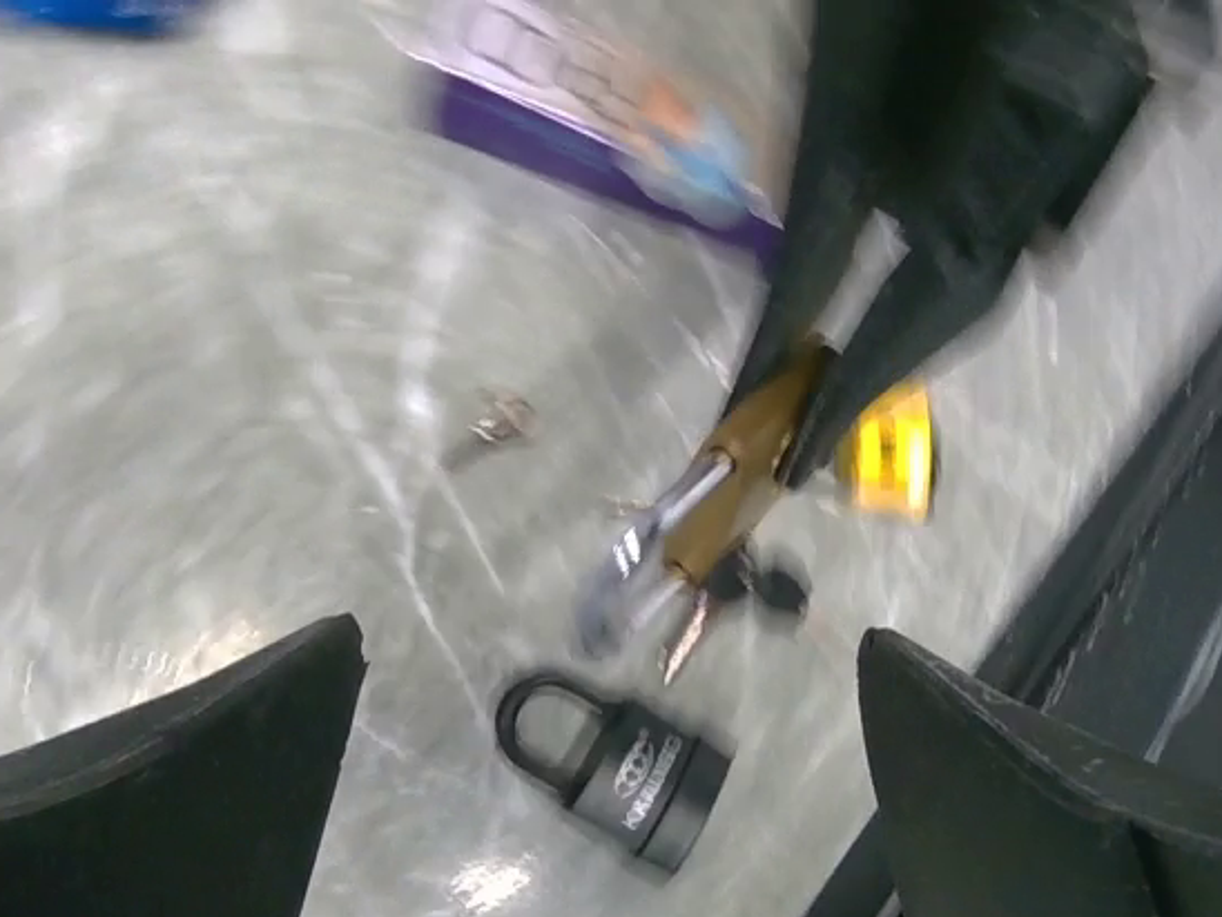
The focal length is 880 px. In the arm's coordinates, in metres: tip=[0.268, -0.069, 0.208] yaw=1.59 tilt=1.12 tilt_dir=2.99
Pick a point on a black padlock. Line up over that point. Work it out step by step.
Black padlock: at (650, 779)
Where the gripper would land: (459, 689)
Offset right in the picture ≈ 0.070 m
Offset up in the picture ≈ -0.032 m
Picture right, in the arm's axes = (cos(yaw), sin(yaw)) = (cos(1.59), sin(1.59)) = (-0.019, 1.000)
Picture up, in the arm's axes = (-sin(yaw), cos(yaw)) = (-1.000, -0.019)
Move = offset right · picture right + offset up · picture up = 0.070 · (-0.019, 1.000) + (-0.032) · (-1.000, -0.019) = (0.031, 0.071) m
Goal = tip + move = (0.268, -0.069) + (0.031, 0.071) = (0.299, 0.002) m
Distance to move = √(0.031² + 0.071²) = 0.077 m
Lined up to begin with (within 0.02 m)? 0.077 ≥ 0.02, so no
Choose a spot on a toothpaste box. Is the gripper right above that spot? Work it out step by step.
Toothpaste box: at (540, 94)
Where the gripper would land: (459, 689)
Offset right in the picture ≈ 0.013 m
Offset up in the picture ≈ 0.234 m
Picture right, in the arm's axes = (cos(yaw), sin(yaw)) = (cos(1.59), sin(1.59)) = (-0.019, 1.000)
Picture up, in the arm's axes = (-sin(yaw), cos(yaw)) = (-1.000, -0.019)
Move = offset right · picture right + offset up · picture up = 0.013 · (-0.019, 1.000) + 0.234 · (-1.000, -0.019) = (-0.234, 0.009) m
Goal = tip + move = (0.268, -0.069) + (-0.234, 0.009) = (0.034, -0.060) m
Distance to move = √((-0.234)² + 0.009²) = 0.234 m
Lined up (within 0.02 m)? 0.234 ≥ 0.02, so no
